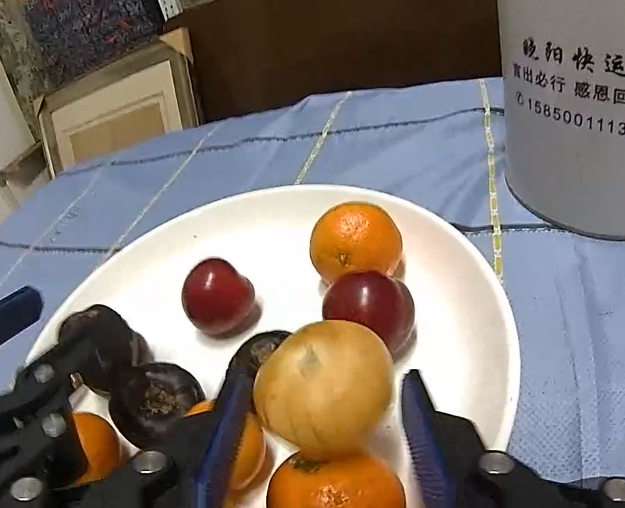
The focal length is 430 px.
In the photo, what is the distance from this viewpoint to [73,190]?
513 mm

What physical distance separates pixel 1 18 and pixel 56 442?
5.315ft

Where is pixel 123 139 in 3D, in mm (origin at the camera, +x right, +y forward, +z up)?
(-559, 1154, 343)

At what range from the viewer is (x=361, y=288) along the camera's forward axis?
17.3cm

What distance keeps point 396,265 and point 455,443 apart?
14.8cm

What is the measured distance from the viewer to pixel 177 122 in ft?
3.552

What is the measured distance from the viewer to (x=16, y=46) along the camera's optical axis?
110.9cm

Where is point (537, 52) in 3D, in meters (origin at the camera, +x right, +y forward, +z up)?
(0.118, 0.188, 0.109)

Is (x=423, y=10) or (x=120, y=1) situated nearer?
(x=423, y=10)

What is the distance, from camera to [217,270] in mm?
214

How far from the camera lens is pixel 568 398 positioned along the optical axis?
15.3 cm

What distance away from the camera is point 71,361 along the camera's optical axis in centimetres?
13.3

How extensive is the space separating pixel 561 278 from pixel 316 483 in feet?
0.561

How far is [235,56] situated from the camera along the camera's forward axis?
1003mm

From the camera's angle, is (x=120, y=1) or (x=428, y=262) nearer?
(x=428, y=262)

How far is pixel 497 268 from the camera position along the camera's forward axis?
225mm

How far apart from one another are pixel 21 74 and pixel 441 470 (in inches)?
65.09

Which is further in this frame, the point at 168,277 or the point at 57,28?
the point at 57,28

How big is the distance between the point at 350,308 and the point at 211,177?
0.277 m

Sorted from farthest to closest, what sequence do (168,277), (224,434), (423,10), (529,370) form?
(423,10), (168,277), (529,370), (224,434)

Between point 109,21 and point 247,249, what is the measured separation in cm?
125.0

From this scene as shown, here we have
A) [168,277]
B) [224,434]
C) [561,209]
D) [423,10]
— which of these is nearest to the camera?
[224,434]

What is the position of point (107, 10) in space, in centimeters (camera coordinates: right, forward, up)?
(-64.2, 107.4, 76.3)
